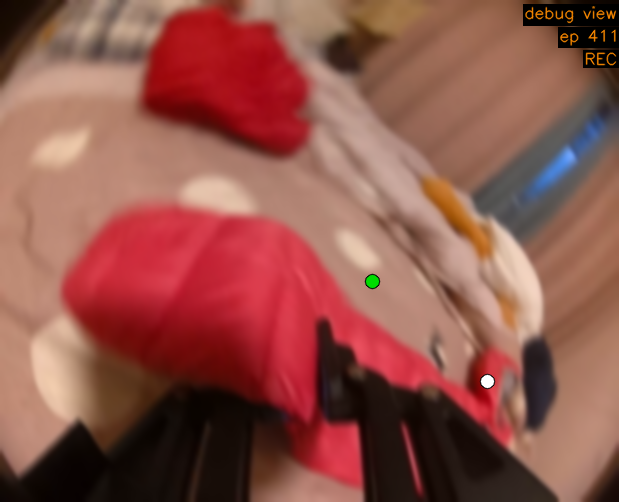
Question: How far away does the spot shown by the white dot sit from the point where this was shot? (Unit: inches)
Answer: 11.2

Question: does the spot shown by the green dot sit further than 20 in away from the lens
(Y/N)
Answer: N.

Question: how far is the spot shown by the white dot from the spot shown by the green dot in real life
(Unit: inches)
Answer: 11.1

